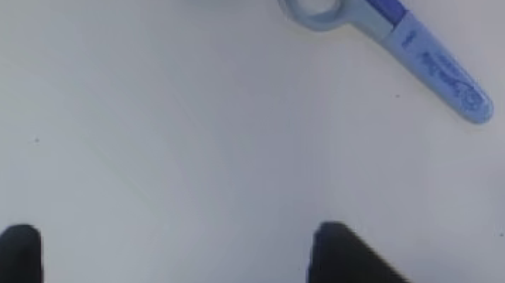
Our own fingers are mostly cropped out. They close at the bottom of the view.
the 3d offset from hand to the blue scissors @ (384, 13) in hand frame
Give it in inches.

It needs 3.3 inches to the right, 0.0 inches up and 6.7 inches forward.

